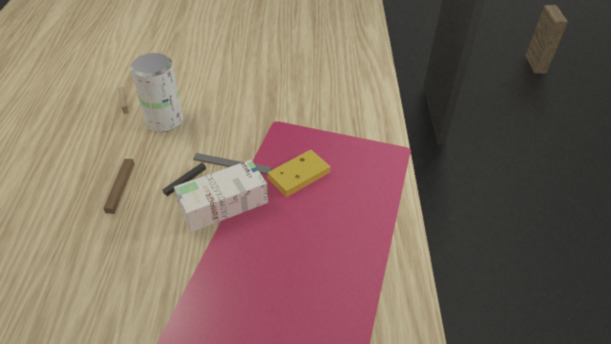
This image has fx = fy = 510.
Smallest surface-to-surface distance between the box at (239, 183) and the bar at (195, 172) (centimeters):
2.9
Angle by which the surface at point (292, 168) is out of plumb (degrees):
90
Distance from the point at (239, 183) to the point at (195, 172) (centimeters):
10.3
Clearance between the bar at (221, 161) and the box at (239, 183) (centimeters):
1.5
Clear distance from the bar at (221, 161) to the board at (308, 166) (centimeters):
0.5
